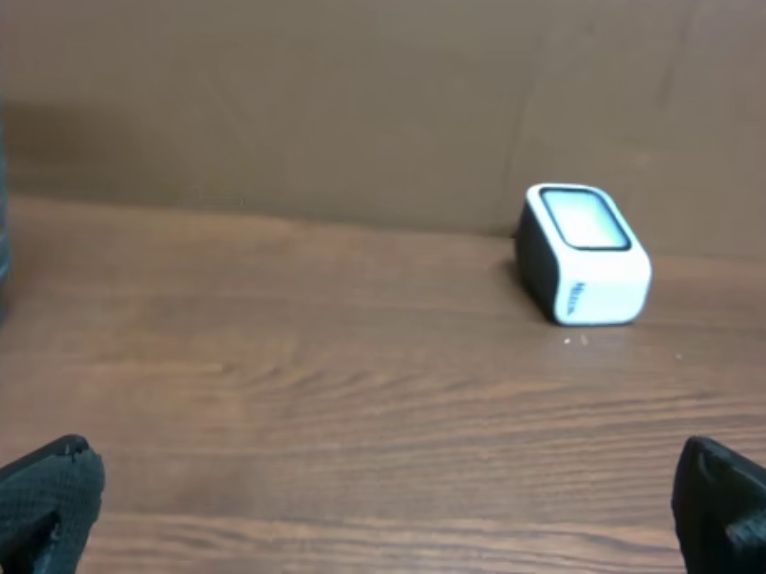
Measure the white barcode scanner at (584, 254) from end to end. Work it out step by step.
True size ≈ 11.6 cm
Endpoints: (516, 254), (646, 254)
Apparent size = 646 − 516 = 130 px
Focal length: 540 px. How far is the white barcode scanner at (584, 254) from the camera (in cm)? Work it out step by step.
Depth = focal length × true size ÷ apparent size = 540 × 11.6 ÷ 130 = 48.2 cm
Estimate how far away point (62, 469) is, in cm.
8.1
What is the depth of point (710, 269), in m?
0.610
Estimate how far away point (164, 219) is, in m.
0.574
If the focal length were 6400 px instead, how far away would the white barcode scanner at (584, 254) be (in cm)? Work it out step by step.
Depth = focal length × true size ÷ apparent size = 6400 × 11.6 ÷ 130 = 571.1 cm
